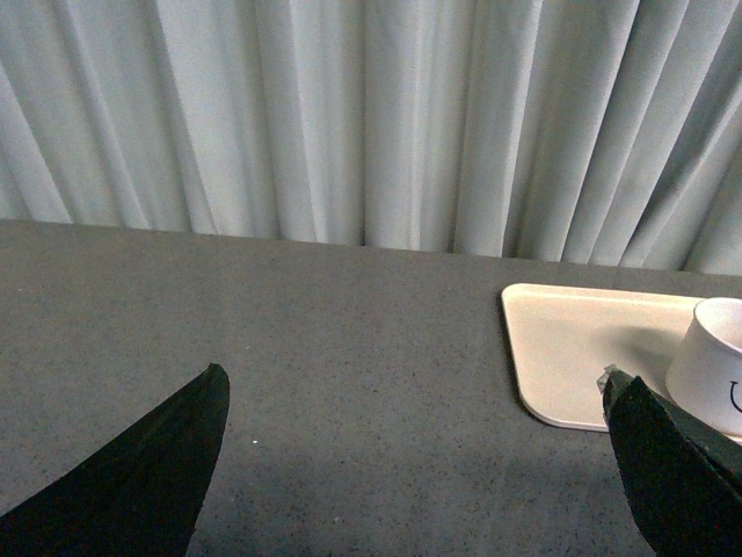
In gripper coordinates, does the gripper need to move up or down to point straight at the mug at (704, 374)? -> You'd move down.
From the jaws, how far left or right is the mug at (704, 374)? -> 0.258 m right or so.
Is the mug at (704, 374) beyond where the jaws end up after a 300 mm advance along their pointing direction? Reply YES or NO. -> NO
